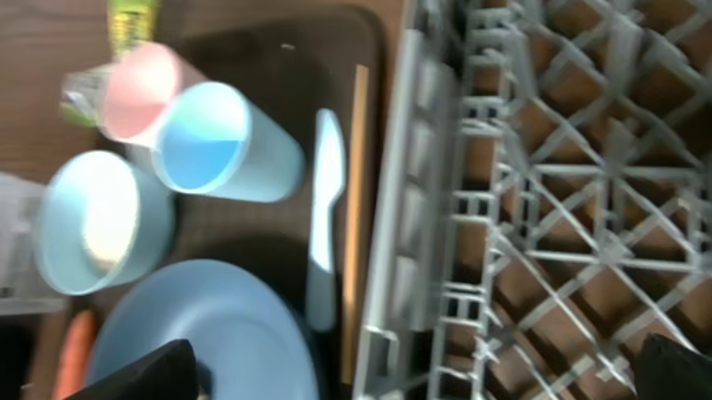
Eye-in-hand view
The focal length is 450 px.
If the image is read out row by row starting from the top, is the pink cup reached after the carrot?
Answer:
no
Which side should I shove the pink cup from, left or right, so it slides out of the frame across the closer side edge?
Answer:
right
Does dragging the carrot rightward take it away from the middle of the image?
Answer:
no
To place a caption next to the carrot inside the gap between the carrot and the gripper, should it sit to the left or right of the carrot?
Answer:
right
